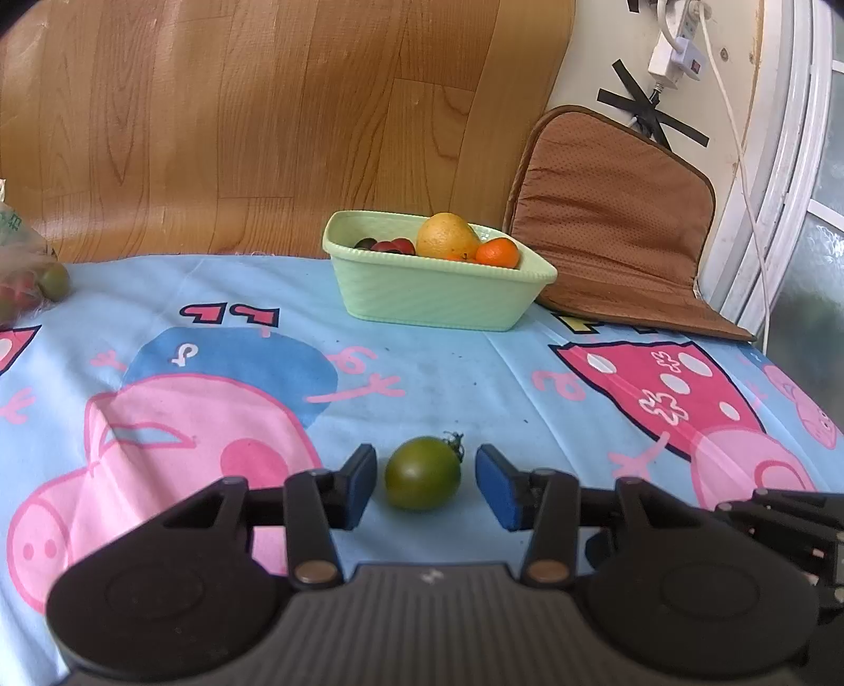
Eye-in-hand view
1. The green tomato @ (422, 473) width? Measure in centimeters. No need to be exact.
About 3 cm.
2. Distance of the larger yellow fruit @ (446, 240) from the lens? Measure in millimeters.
About 333 mm.
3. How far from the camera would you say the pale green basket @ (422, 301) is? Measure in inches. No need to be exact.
About 10 in.
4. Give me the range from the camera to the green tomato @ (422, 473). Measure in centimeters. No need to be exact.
About 13 cm.
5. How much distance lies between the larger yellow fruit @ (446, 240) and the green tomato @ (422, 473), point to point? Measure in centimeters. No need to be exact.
About 25 cm.
